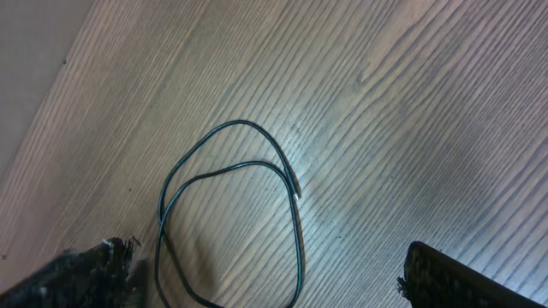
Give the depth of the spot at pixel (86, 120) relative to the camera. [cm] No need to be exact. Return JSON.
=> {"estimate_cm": 39}
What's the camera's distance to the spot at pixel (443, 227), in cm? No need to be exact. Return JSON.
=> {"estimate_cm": 26}
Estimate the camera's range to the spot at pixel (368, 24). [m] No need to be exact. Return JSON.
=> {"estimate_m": 0.28}
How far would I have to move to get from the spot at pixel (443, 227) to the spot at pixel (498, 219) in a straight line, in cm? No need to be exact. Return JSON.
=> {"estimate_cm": 4}
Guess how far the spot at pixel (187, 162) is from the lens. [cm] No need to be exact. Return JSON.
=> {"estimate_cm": 34}
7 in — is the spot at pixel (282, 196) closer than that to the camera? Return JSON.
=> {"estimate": false}
